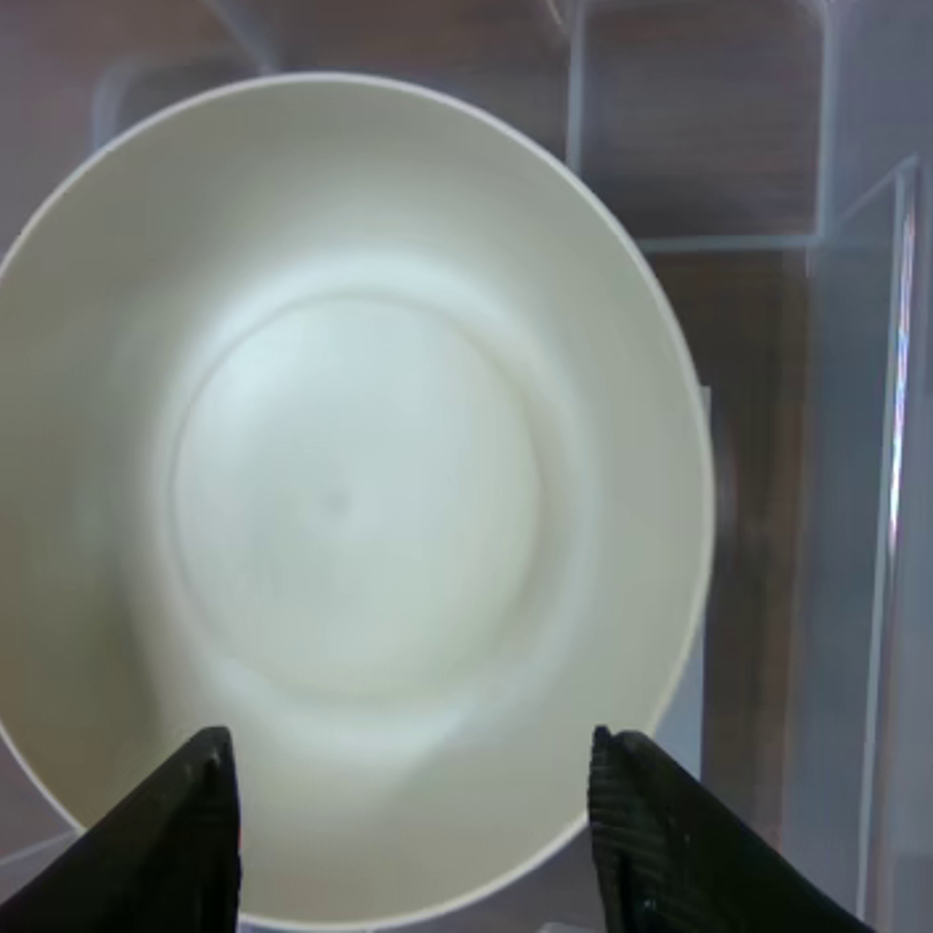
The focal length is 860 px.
**Question:** sideways offset the container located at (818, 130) vs gripper
(in centimeters) Roughly is fine. Reply in plain English.
**Answer:** Best guess: 10 cm to the right.

**Question:** Compute the distance along the gripper's forward axis from the finger tips to the white bowl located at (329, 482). (in centimeters) Roughly is fine. Reply in plain English.
**Answer:** The white bowl is 15 cm ahead.

**Question:** Give me the side offset to the white bowl, measured from the fingertips. (in centimeters) Roughly is fine. Reply in plain English.
**Answer:** That's 3 cm to the left.

**Question:** Along the gripper's own up/down axis, how far is the container from the gripper's pointing line (centimeters)? Roughly is fine. Reply in plain English.
**Answer:** Should be 6 cm up.

**Question:** What's the along-axis gap between the gripper tips and the container (centimeters)? Roughly is fine. Reply in plain English.
**Answer:** Approximately 17 cm.

